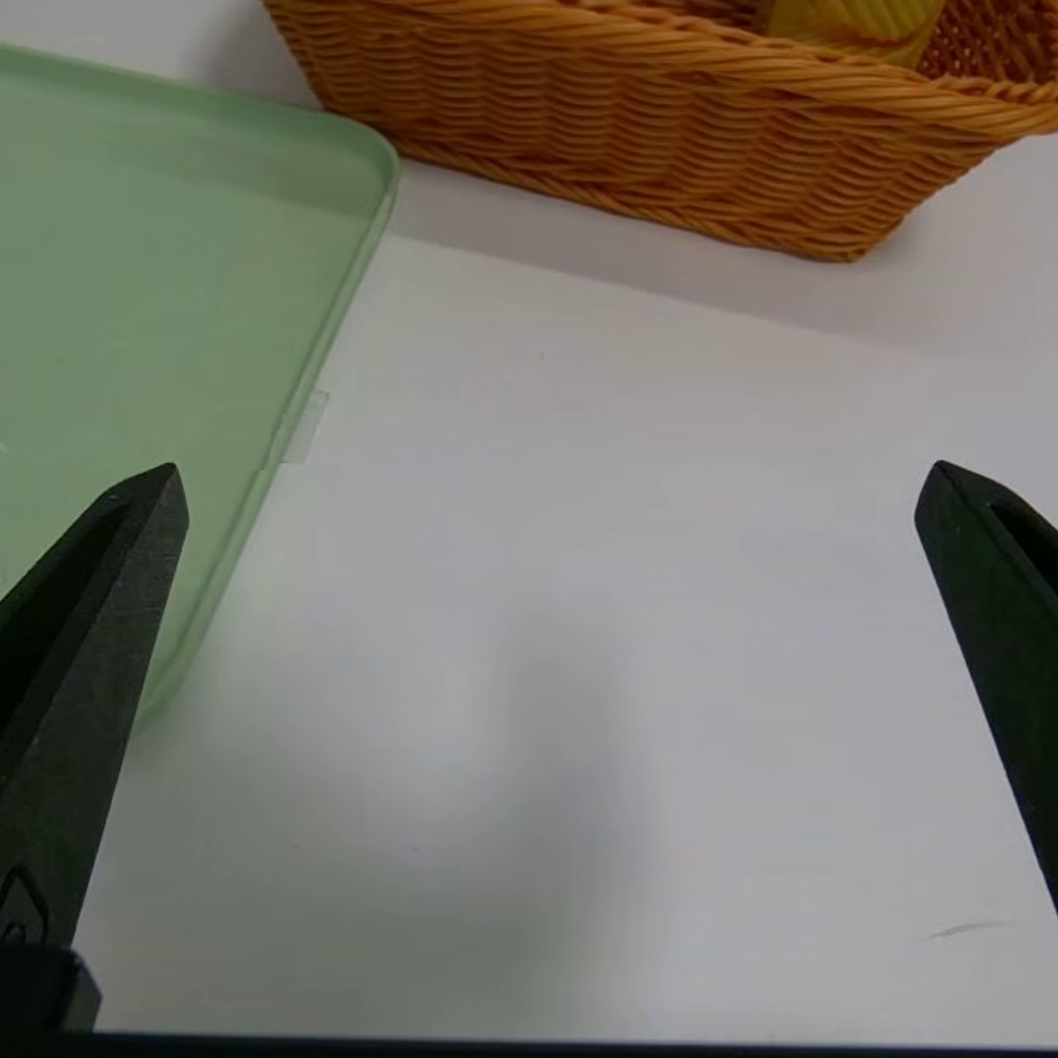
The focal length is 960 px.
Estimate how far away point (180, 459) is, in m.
0.282
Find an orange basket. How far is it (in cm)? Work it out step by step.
Location: (761, 141)
Endpoints: (379, 130), (1057, 130)
Span in pixels = 1057 - 379 = 678 px
Physical span ≈ 23.0 cm
Depth = focal length * physical span / span in pixels = 960 * 23.0 / 678 = 32.6 cm
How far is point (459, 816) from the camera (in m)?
0.230
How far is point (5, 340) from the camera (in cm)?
30.2
